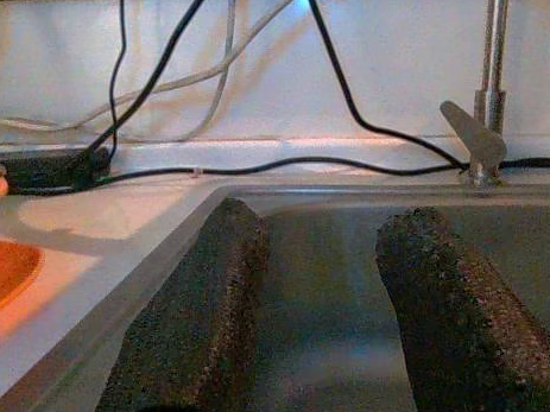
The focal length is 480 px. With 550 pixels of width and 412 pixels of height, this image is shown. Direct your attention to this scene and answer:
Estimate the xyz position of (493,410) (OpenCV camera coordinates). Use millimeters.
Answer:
(29, 27, 62)

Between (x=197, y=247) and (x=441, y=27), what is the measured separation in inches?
18.00

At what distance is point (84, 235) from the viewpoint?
14.64 inches

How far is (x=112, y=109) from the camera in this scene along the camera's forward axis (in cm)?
51.2

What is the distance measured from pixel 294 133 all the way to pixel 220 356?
1.541 feet

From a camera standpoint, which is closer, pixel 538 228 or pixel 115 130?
pixel 538 228

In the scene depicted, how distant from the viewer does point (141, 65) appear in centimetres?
52.1

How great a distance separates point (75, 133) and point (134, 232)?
0.768 feet

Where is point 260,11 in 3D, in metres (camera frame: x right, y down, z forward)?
(-0.015, -0.200, 0.480)

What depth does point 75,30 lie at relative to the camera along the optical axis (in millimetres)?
525

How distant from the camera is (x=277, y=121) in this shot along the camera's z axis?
1.706 ft

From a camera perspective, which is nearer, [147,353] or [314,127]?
[147,353]

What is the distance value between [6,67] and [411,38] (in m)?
0.455

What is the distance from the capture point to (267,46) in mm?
489

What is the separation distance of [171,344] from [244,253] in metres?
0.023

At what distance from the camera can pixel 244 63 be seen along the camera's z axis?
0.496m

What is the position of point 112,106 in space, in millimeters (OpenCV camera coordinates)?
(-174, -107, 511)

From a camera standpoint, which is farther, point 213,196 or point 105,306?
point 213,196

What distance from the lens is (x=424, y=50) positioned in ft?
1.542

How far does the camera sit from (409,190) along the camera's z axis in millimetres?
444

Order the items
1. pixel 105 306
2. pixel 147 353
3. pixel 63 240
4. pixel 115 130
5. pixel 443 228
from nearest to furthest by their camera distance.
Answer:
pixel 147 353
pixel 443 228
pixel 105 306
pixel 63 240
pixel 115 130

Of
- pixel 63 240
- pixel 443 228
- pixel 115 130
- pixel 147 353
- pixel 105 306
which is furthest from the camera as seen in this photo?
pixel 115 130

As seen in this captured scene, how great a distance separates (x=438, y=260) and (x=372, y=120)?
443mm
